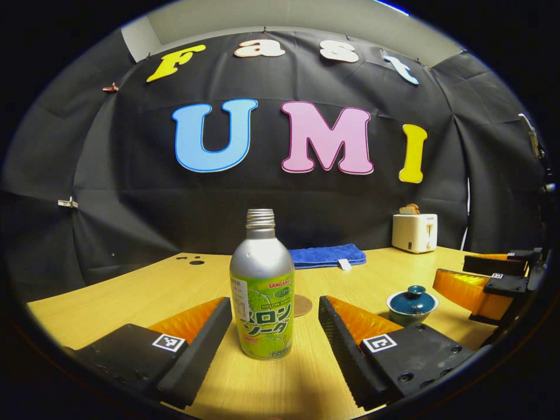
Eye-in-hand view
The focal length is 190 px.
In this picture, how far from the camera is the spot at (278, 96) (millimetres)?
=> Around 568 mm
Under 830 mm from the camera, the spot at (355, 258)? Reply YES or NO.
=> YES
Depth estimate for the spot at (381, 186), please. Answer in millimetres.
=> Around 630 mm
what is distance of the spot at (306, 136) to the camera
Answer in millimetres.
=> Around 588 mm
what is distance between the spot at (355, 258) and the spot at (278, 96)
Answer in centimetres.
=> Around 69.3 cm
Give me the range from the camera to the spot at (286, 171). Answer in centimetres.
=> Around 60.2 cm
